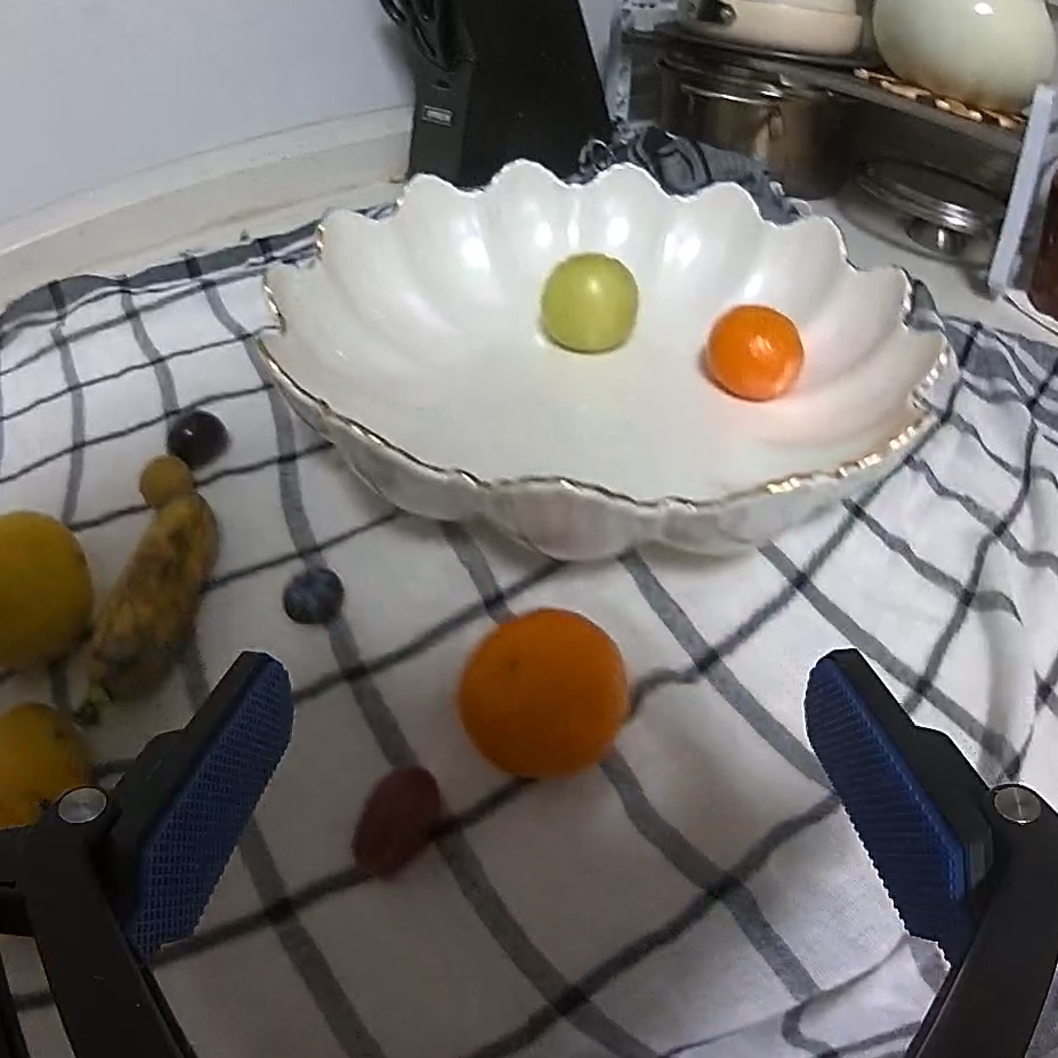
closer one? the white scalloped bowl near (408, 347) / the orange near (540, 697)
The orange.
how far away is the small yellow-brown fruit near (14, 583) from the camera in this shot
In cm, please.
17.8 centimetres.
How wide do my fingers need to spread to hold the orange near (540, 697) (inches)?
1.8 inches.
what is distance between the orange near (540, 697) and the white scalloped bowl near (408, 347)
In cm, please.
21.1 centimetres.
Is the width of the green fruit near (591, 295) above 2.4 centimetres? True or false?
True.
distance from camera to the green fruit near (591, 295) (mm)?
323 millimetres.
